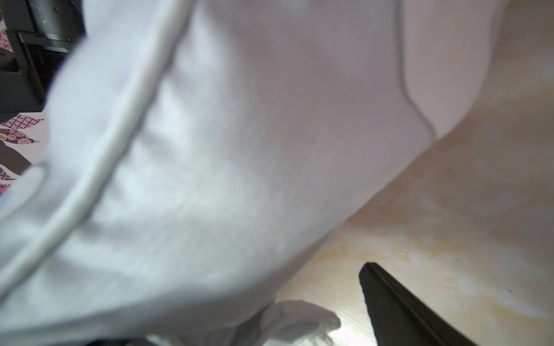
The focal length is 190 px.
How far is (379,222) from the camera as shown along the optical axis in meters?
0.167

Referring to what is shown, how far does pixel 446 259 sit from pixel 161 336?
0.177 m

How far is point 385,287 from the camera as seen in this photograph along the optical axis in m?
0.081

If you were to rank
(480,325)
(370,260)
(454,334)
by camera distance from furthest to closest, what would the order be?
(370,260) → (480,325) → (454,334)

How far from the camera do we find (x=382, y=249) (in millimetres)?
162

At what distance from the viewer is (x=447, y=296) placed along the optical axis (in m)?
0.132

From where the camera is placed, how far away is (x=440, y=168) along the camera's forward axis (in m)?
0.149

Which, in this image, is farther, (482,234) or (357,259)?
(357,259)

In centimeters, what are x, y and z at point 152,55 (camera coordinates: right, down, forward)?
(-2.8, -2.5, 4.6)

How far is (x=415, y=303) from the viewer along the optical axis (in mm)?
68

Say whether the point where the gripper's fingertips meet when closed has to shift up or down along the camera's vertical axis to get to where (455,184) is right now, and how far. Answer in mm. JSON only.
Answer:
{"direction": "up", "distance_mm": 40}

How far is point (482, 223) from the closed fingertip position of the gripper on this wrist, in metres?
0.145

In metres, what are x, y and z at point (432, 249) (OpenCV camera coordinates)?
(0.118, 0.055, 0.142)

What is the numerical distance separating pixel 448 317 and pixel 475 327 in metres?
0.012

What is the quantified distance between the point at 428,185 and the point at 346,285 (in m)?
0.104

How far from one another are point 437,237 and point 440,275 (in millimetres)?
24

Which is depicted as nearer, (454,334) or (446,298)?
(454,334)

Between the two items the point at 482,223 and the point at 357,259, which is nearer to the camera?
the point at 482,223

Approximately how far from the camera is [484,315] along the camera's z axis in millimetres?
120

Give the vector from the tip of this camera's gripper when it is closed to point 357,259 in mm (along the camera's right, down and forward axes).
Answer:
(75, 24, 77)

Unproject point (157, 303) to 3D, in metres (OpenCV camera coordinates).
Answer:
(-0.044, 0.048, 0.074)

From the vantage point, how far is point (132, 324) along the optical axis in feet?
0.207

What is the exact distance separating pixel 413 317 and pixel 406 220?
0.361ft

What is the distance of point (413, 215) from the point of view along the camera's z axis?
0.504ft

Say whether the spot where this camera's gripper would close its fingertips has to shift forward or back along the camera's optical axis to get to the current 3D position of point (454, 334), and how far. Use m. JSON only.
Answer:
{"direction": "back", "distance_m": 0.040}

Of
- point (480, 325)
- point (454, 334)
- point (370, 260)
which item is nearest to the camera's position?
point (454, 334)
